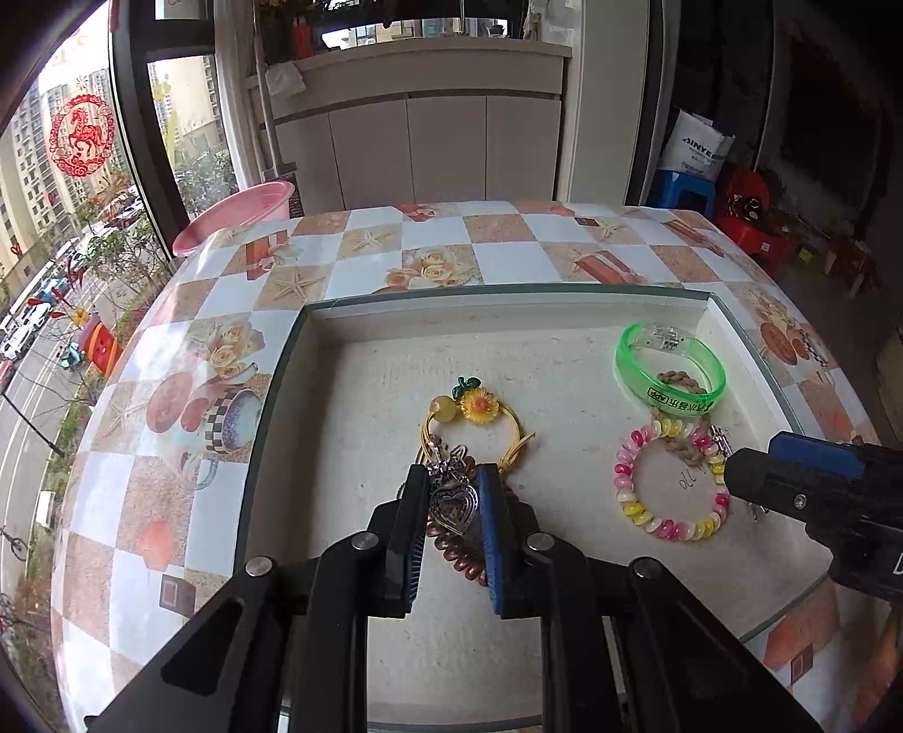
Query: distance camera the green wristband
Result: 20.8 cm
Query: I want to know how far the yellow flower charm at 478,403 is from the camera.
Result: 17.5 cm
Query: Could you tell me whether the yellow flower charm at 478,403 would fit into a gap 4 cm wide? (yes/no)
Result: Yes
